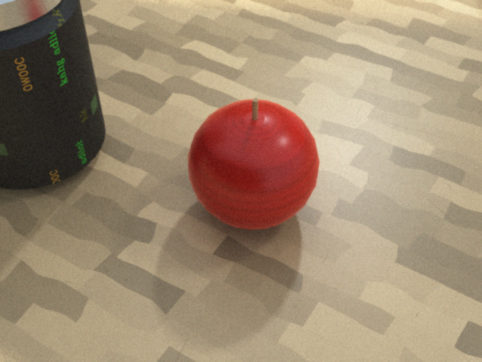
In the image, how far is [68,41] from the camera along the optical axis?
270mm

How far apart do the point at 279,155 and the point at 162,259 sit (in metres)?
0.074

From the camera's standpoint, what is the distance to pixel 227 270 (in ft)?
0.921

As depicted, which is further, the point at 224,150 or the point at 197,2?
the point at 197,2

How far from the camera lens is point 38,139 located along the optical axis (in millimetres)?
286

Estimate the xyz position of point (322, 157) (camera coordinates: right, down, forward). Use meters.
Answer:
(0.044, -0.013, 0.332)

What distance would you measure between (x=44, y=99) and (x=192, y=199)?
0.086 meters

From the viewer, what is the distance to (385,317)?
26.5 centimetres

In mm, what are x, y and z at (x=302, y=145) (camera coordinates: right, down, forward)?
(27, -15, 268)

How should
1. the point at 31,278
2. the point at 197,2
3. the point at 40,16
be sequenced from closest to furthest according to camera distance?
1. the point at 40,16
2. the point at 31,278
3. the point at 197,2

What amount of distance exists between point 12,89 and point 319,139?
0.530 feet

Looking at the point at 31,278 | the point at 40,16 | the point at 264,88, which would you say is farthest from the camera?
the point at 264,88

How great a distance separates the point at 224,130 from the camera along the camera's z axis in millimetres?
266

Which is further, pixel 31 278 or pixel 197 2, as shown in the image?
pixel 197 2

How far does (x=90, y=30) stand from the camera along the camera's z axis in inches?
16.23

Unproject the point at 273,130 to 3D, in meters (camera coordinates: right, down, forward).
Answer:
(0.014, -0.022, 0.264)

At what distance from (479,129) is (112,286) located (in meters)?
0.219

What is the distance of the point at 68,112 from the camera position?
11.37 inches

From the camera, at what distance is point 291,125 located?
0.270m

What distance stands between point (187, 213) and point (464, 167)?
148 millimetres

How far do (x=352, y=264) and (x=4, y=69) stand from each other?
0.568 feet

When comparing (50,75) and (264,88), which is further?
(264,88)

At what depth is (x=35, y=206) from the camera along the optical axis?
306mm
